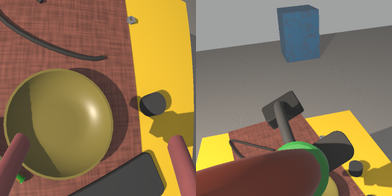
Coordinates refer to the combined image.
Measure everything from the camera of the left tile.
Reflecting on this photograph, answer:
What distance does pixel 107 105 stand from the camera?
0.801ft

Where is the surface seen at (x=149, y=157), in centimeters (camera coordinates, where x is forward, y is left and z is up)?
(27.3, -7.5, -8.7)

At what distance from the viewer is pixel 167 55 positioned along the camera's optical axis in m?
0.333

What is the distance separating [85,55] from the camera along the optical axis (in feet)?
0.915

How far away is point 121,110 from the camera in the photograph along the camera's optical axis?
0.281m

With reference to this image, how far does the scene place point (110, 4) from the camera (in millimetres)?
311

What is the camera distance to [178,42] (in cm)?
35.0

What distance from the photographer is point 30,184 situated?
8.72 inches

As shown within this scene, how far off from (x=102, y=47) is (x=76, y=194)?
8.26 inches

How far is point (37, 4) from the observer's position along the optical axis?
269 millimetres

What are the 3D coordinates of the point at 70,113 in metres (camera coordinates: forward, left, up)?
(0.252, 0.035, -0.020)

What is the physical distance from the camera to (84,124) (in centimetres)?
25.6

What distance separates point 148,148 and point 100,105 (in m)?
0.104

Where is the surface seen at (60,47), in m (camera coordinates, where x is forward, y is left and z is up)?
(0.269, 0.053, 0.071)

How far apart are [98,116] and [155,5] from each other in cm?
25.5
